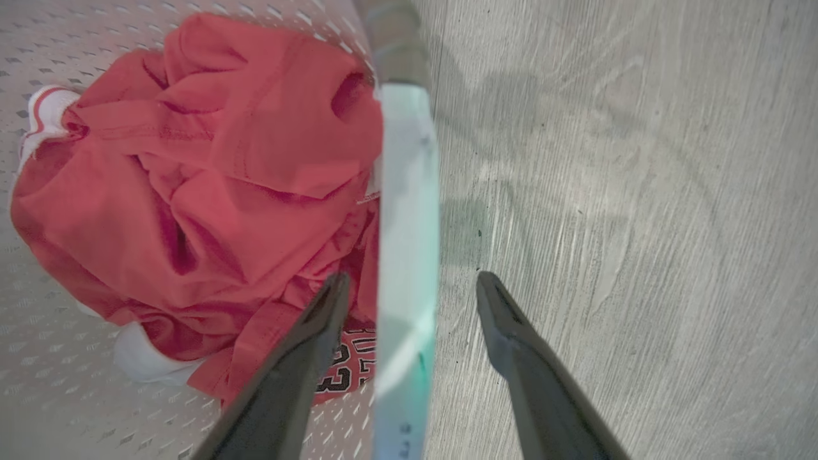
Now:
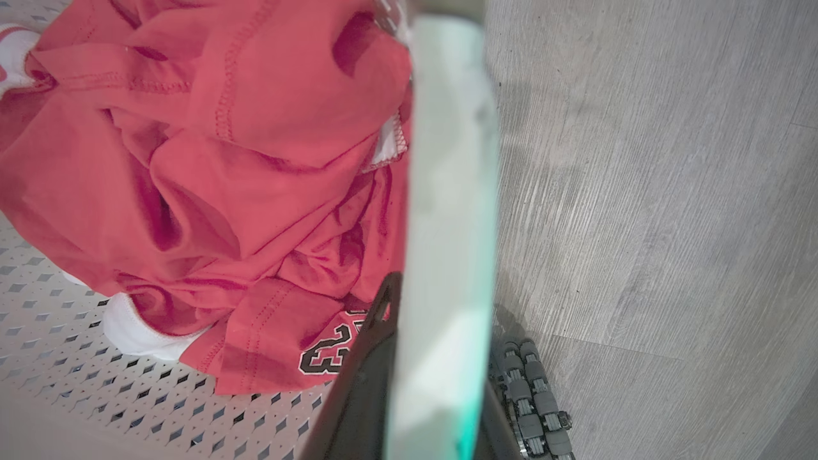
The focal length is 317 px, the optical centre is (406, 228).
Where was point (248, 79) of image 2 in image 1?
moved
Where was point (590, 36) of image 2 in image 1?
[621, 141]
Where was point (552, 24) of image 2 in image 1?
[552, 126]
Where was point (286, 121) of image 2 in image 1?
moved
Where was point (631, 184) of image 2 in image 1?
[709, 374]
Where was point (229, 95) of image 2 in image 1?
moved
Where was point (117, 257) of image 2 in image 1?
moved
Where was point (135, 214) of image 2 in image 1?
moved
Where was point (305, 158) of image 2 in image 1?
moved
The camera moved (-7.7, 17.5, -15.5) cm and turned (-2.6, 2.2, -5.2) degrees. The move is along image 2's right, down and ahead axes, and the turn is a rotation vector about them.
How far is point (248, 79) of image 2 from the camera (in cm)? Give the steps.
Match in image 1: it moved, so can't triangulate
Depth by eye ≈ 10.5 cm
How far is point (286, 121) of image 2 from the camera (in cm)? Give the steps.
Match in image 1: it moved, so can't triangulate
Depth by eye ≈ 11.1 cm
